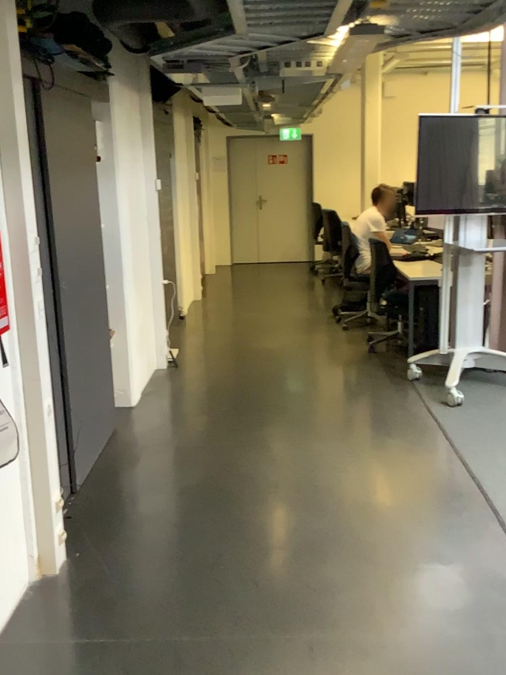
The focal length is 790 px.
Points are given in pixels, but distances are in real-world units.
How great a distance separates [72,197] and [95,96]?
0.63 m

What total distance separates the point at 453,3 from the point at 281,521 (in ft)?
7.43

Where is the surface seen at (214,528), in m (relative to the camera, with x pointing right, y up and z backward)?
(-0.17, -0.86, -3.57)

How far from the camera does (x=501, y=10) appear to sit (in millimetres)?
2869

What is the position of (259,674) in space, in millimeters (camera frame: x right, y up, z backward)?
(20, -1086, -2562)

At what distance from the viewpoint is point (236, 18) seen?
8.82 feet

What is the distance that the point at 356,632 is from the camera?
2.77 meters

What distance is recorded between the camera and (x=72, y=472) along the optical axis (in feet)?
13.5

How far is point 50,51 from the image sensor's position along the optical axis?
11.5 feet

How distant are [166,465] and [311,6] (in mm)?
2574

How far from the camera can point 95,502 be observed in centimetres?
388

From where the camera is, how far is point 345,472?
4.15m

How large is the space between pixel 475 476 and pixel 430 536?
728 millimetres

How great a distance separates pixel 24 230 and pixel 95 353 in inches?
63.3

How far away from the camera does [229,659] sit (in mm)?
2643

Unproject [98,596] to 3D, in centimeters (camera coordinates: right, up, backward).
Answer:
(-59, -99, -306)

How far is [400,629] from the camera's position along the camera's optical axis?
9.11 feet
